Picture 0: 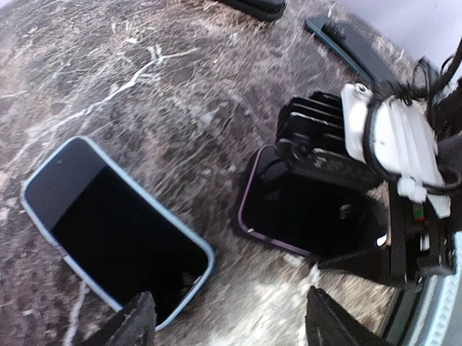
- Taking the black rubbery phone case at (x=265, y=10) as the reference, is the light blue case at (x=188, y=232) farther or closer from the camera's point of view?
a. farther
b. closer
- b
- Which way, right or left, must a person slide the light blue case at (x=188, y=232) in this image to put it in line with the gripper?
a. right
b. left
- a
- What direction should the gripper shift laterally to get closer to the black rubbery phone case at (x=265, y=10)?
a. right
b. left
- a
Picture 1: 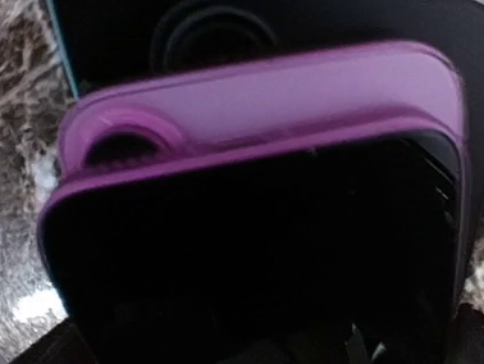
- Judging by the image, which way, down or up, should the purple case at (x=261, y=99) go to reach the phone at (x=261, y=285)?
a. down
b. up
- a
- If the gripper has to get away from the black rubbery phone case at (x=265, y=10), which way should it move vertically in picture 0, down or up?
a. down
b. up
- a
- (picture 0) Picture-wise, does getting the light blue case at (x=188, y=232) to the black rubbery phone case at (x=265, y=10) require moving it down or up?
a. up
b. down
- a
